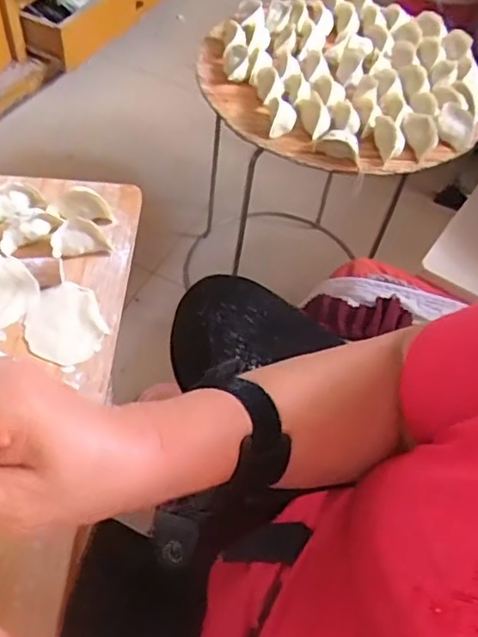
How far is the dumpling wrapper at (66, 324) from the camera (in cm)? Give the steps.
Endpoints: (24, 330), (109, 330)
Real size ~ 7.6 cm
Apparent size = 109 - 24 = 85 px
Focal length ~ 600 px
Depth = focal length * real size / apparent size = 600 * 7.6 / 85 = 53.6 cm
